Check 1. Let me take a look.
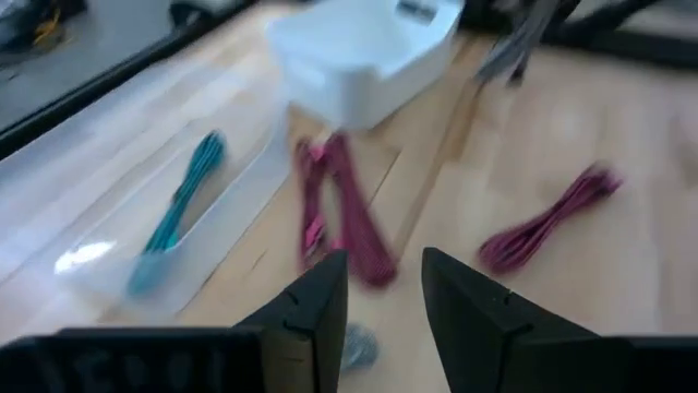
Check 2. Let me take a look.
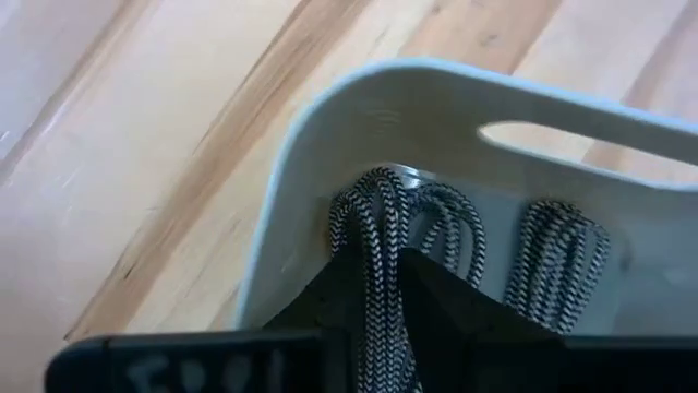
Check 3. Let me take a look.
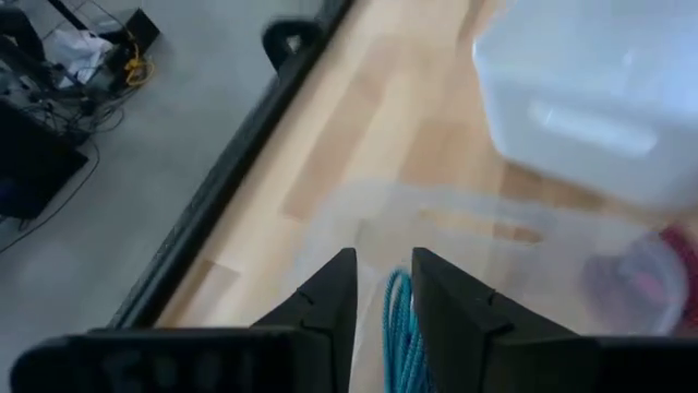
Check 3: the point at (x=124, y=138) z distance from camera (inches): 89
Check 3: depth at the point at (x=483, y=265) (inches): 9
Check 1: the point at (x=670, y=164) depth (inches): 14
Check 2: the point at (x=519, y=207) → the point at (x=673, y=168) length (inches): 4
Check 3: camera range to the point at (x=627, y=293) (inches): 7
